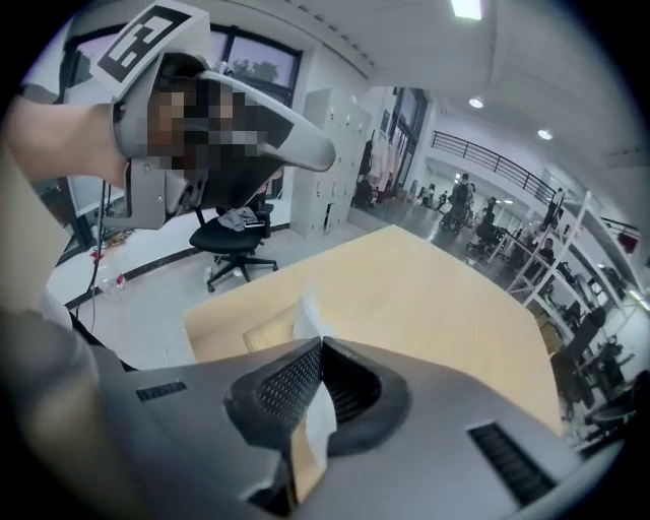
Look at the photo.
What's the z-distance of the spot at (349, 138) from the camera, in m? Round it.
1.6 m.
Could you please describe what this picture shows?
A fisheye view from a gripper shows its dark textured jaws near a white tissue-like piece over a light wooden table, with another hand-held device at the upper left and a large indoor workspace with a black office chair, lockers and a railed balcony behind.
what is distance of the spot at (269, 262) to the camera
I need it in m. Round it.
1.4 m.
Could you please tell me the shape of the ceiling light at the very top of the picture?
It looks roughly rectangular.
